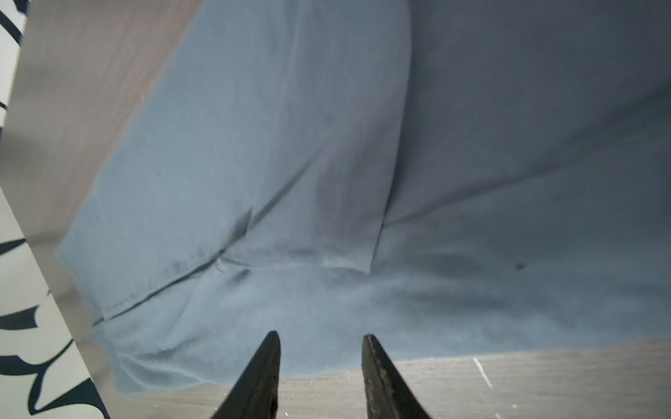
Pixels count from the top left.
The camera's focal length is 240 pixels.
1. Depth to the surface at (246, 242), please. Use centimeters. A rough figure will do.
17cm
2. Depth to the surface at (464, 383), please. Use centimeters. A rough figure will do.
13cm
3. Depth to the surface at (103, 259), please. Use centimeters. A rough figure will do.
31cm
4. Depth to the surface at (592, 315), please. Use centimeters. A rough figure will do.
10cm
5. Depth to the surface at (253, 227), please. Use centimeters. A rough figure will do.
17cm
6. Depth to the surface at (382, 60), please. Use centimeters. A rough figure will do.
11cm
